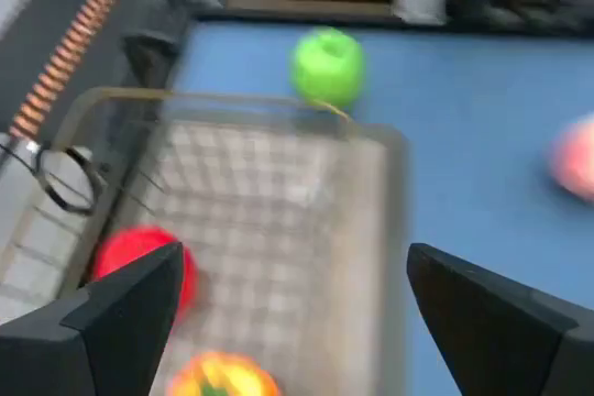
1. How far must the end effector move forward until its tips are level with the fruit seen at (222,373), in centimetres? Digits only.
8.7
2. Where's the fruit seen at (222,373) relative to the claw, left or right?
left
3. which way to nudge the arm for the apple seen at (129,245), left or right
left
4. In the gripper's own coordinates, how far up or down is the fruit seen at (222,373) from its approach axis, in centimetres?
down: 13.4
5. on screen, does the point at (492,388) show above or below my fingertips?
below
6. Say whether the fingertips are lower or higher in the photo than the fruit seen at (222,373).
higher
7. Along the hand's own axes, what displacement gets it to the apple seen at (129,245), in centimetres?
left: 11.7; down: 7.4; forward: 15.6
